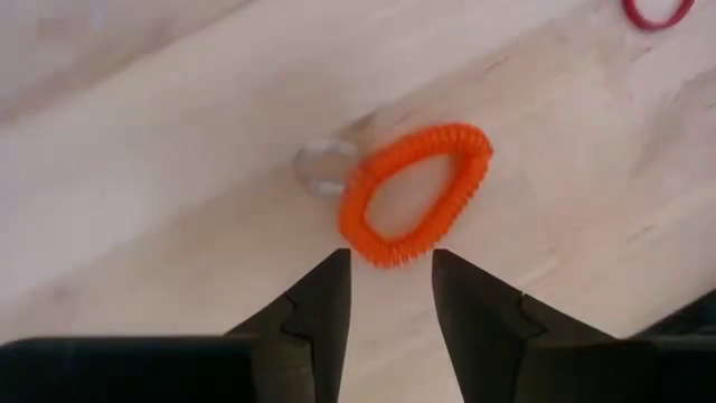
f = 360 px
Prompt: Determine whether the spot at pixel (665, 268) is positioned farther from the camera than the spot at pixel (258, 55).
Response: yes

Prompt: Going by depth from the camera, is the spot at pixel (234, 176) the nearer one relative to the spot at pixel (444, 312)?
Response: no

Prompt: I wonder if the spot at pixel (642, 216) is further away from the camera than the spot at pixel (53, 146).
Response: yes

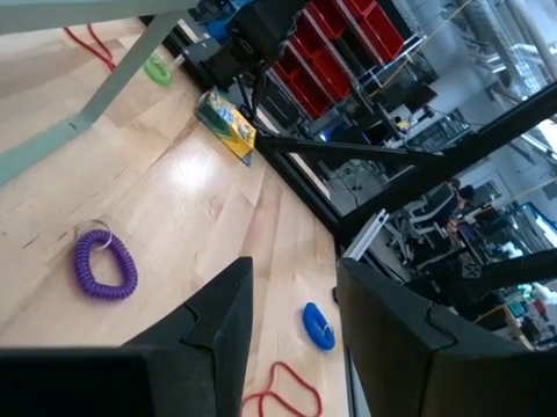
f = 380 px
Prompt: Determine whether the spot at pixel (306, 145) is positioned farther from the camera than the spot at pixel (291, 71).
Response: no

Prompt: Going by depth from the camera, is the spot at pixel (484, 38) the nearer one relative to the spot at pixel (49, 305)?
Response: no

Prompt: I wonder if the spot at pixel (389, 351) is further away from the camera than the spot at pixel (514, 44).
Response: no

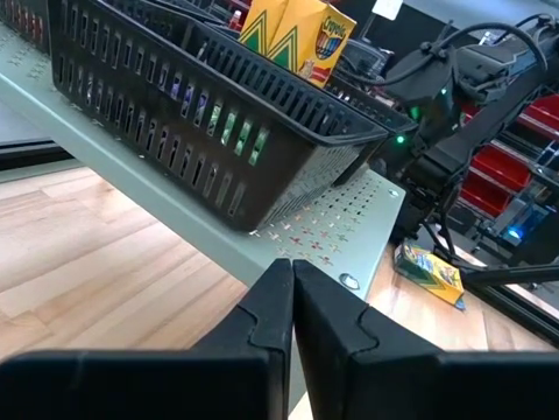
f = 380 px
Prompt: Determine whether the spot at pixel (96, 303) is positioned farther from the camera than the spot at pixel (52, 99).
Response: yes

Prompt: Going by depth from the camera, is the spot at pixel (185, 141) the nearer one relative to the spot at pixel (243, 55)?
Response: yes

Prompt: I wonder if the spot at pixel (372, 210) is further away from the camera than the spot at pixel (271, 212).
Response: yes

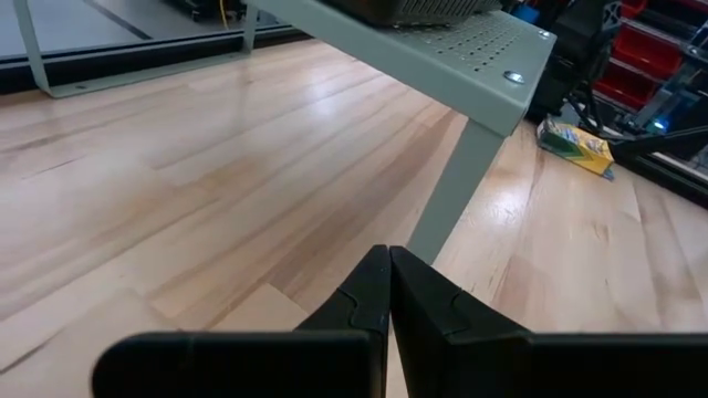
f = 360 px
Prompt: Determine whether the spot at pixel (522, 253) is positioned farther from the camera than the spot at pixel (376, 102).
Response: no

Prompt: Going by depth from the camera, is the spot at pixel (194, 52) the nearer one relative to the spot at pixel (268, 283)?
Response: no

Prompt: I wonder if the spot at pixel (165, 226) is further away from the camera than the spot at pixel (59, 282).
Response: yes

